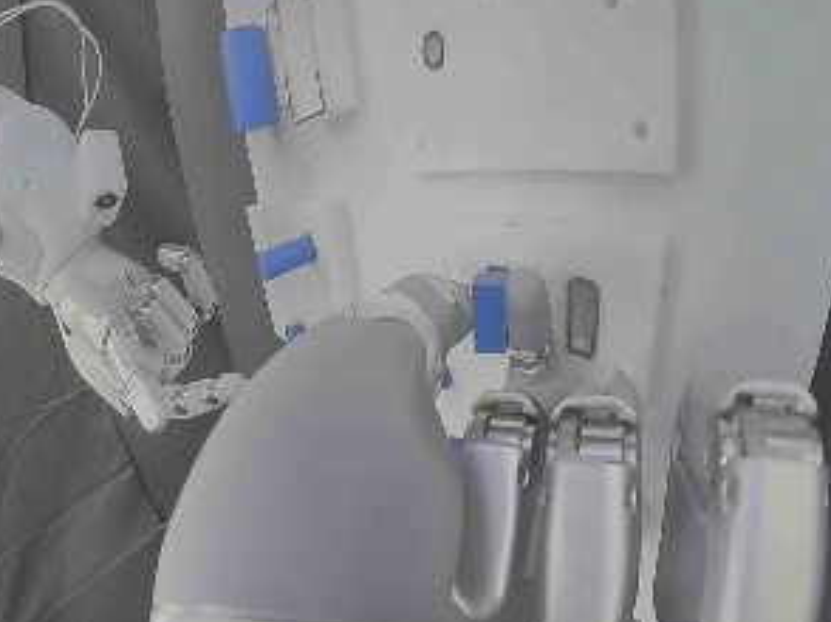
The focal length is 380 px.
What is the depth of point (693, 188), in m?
0.09
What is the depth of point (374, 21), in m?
0.15
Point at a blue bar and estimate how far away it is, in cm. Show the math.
Location: (247, 57)
Edges: (240, 26), (256, 129)
Span in the image = √((256 − 240)² + (129 − 26)²) = 104 px
True span ≈ 6.2 cm
Depth = focal length × true span ÷ span in the image = 380 × 6.2 ÷ 104 = 22.7 cm
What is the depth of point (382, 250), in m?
0.20
